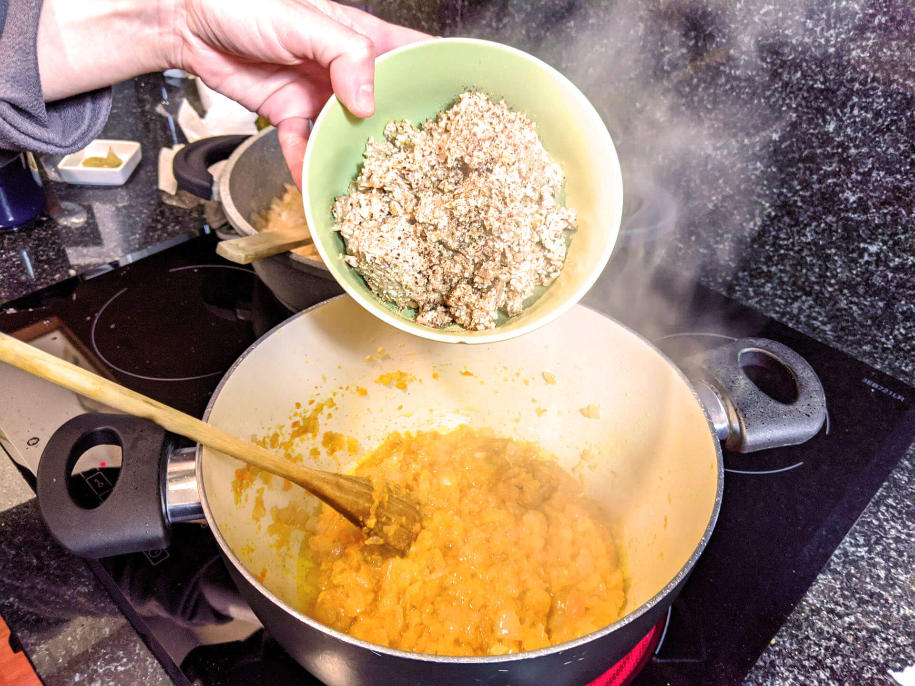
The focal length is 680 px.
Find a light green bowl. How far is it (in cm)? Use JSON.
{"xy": [434, 93], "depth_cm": 37.7}
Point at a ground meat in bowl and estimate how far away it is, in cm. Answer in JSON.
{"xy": [457, 214], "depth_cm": 36.4}
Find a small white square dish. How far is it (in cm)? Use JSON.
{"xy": [99, 173], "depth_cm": 68.1}
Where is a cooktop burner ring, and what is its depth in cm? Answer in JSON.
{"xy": [145, 376], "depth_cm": 51.0}
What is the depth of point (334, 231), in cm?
37.4
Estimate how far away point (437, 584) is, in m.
0.42
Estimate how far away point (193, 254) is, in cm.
62.5
